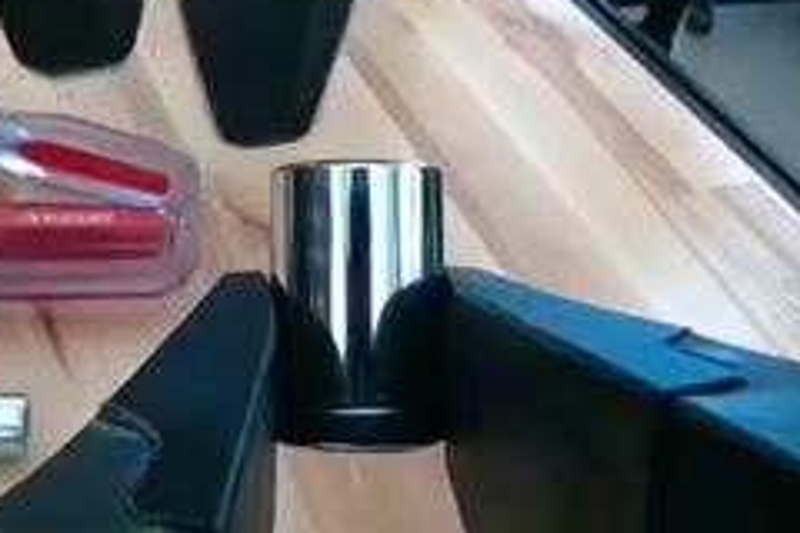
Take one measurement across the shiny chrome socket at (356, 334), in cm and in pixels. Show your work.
Physical size ~ 2.5 cm
Edge pixels: (356, 164), (356, 444)
Size in pixels = 444 - 164 = 280 px
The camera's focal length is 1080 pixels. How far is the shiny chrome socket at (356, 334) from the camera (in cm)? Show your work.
Depth = focal length * physical size / size in pixels = 1080 * 2.5 / 280 = 9.6 cm
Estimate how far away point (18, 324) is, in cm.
32.2
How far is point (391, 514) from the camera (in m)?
0.29
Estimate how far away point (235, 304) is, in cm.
9.4
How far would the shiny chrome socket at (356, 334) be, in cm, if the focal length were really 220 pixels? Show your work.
Depth = focal length * physical size / size in pixels = 220 * 2.5 / 280 = 2.0 cm
